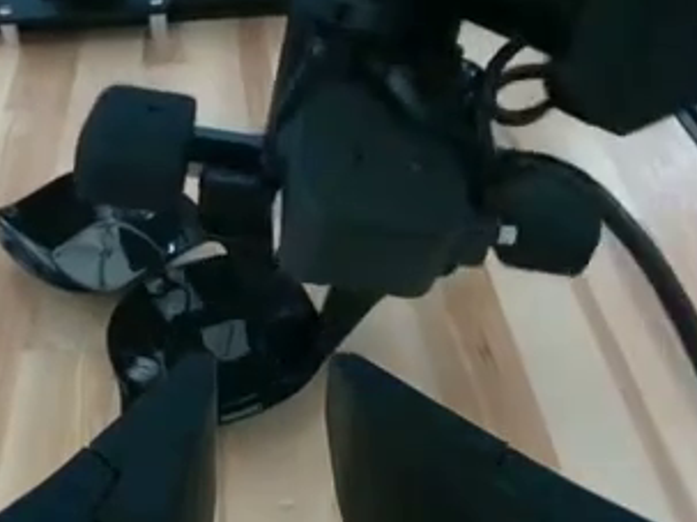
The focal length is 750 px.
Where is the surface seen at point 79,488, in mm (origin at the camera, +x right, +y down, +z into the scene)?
(-24, 20, 63)

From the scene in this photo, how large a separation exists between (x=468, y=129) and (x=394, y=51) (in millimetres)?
34

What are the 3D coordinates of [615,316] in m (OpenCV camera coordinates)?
(0.118, 0.025, 0.367)

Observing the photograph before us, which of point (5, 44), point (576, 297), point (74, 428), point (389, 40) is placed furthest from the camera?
point (5, 44)

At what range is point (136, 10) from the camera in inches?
19.89

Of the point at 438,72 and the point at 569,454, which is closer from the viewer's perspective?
the point at 438,72

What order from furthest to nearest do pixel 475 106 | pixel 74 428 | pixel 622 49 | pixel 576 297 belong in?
pixel 576 297, pixel 74 428, pixel 475 106, pixel 622 49

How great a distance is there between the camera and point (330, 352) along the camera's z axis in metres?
0.307

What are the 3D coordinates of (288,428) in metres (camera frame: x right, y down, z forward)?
(-0.025, 0.069, 0.308)

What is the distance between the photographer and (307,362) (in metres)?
0.304

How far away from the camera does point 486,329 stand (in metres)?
0.354

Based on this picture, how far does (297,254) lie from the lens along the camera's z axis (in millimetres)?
213

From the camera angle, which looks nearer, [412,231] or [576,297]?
[412,231]

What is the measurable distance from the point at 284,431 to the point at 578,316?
148mm

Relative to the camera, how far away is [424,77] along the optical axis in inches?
8.39

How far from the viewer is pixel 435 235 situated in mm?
217

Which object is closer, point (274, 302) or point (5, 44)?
point (274, 302)

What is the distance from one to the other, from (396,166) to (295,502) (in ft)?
0.470

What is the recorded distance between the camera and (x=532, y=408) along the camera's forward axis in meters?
0.327

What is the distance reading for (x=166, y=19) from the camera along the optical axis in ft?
1.688

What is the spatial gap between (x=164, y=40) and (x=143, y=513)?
1.656 feet

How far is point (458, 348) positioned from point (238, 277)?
107 mm

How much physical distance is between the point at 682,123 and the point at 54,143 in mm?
374
